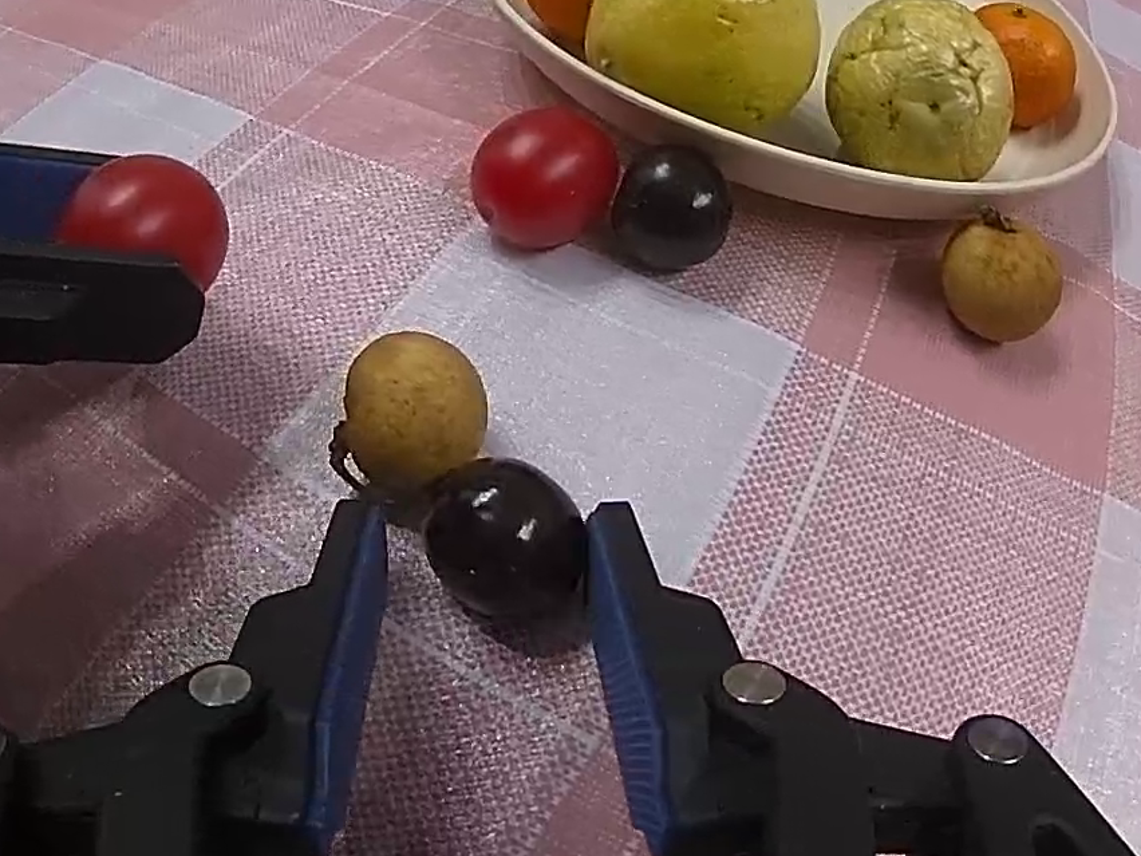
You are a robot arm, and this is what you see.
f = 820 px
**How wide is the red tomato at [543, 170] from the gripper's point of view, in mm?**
30

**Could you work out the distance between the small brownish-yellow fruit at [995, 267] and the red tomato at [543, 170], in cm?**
9.6

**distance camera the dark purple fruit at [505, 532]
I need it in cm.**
11.3

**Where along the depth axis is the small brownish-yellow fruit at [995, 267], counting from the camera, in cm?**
14.4

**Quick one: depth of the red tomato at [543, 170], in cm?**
15.9

